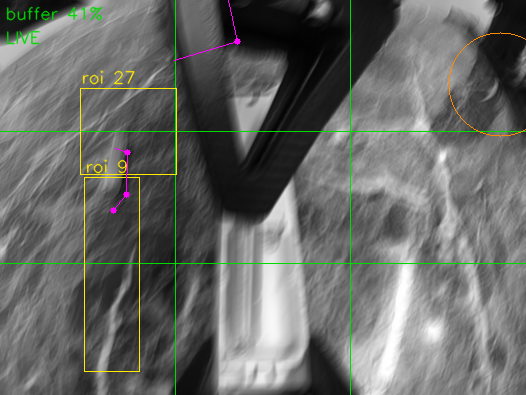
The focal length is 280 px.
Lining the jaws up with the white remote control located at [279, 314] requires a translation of 6 millimetres to the right and 13 millimetres up.
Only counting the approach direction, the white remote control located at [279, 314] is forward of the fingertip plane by 5 millimetres.
